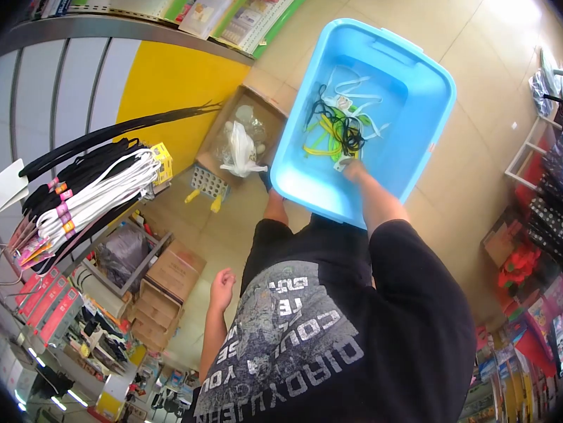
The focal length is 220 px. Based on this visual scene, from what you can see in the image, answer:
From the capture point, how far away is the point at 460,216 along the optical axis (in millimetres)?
1610

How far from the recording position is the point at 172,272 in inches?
63.32

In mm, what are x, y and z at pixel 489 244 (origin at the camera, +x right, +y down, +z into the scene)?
(1789, 283, 1180)

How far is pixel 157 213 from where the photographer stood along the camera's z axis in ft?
5.604

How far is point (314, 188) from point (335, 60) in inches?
16.59

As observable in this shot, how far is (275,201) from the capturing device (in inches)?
46.30

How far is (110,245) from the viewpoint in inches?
57.14

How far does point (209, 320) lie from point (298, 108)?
565mm

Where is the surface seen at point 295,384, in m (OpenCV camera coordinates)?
(0.012, 0.170, 0.161)

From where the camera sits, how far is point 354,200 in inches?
24.45

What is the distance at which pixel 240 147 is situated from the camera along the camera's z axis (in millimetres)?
1044

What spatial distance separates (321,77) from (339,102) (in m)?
0.103

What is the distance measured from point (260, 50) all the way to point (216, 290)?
1.077 metres

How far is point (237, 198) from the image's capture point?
137.7cm

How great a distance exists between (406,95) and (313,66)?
0.394m

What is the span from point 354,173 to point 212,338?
60.2 centimetres

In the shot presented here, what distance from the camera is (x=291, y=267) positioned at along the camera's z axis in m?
0.417

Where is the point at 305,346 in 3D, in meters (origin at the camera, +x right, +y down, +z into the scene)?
(0.026, 0.150, 0.206)
